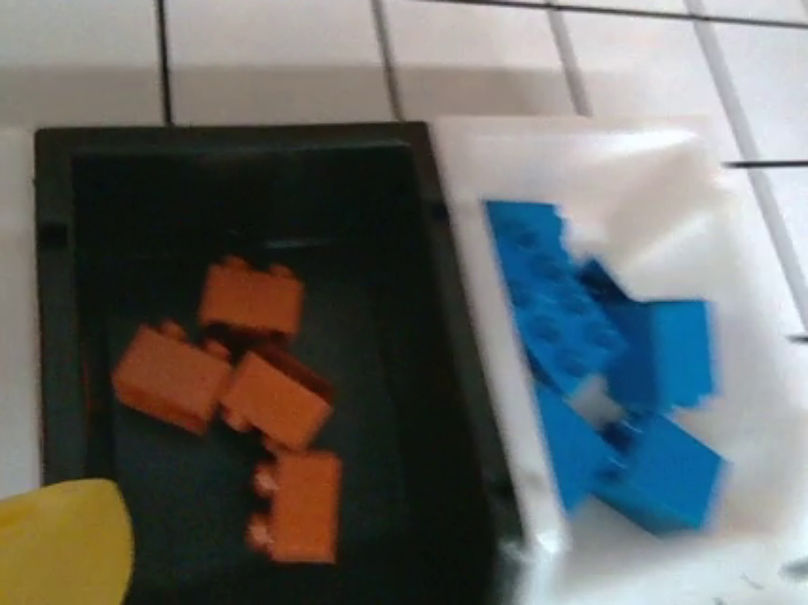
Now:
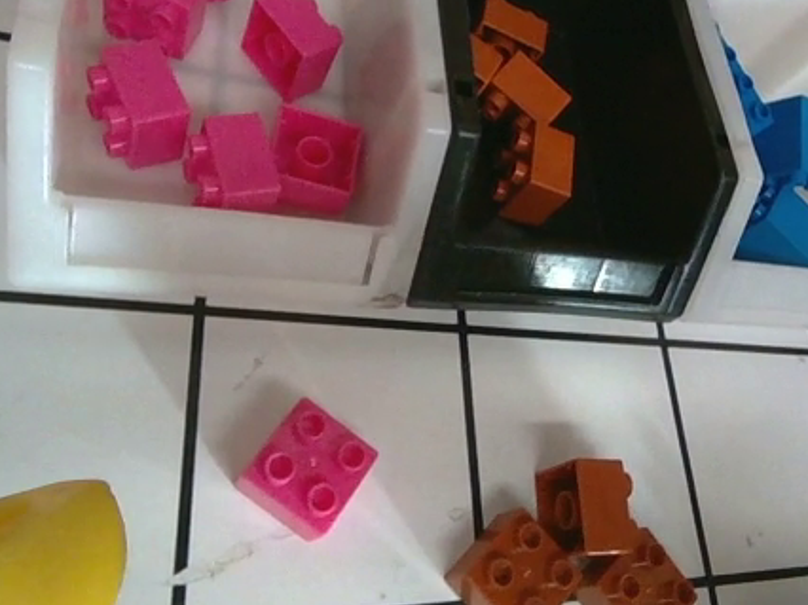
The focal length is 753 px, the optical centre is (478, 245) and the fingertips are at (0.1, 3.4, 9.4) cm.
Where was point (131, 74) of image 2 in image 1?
out of view
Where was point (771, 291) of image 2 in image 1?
[624, 598]
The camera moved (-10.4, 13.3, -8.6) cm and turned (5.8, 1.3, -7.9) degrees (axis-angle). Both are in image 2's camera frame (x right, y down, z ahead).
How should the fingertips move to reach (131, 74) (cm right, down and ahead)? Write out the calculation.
In image 1: out of view, so can't triangulate
Depth by eye ≈ 24.8 cm
Right of the camera = (x - centre x) × depth / focal length = (131 - 478) × 24.8 / 753 = -11.4 cm
Down from the camera = (y - centre y) × depth / focal length = (74 - 245) × 24.8 / 753 = -5.6 cm
Offset = (right, down, depth) - fingertips = (-11.4, -5.6, 24.8) - (0.1, 3.4, 9.4) = (-11.5, -9.0, 15.4) cm
Would the fingertips close on that exact spot? no
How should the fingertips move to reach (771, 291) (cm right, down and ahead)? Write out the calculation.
In image 1: (624, 598)
Lens distortion: small
Corrected for the turn = (624, 598) rotated by (-5.8, -1.3, 7.9) degrees = (556, 711)
Disparity in y = 711 - 291 = 420 px
Pixels from centre = 711 - 245 = 466 px
Depth = (focal length × move down - pixels from centre × move ahead) / disparity = (753 × 13.3 - 466 × (-8.6)) / 420 = (10014.9 - (-4007.6)) / 420 = 14022.5 / 420 = 33.4 cm
Right of the camera = (x - centre x) × depth / focal length = (771 - 478) × 33.4 / 753 = 13.0 cm
Down from the camera = (y - centre y) × depth / focal length = (291 - 245) × 33.4 / 753 = 2.0 cm
Offset = (right, down, depth) - fingertips = (13.0, 2.0, 33.4) - (0.1, 3.4, 9.4) = (12.9, -1.4, 24.0) cm
Would the fingertips close on that exact spot? no
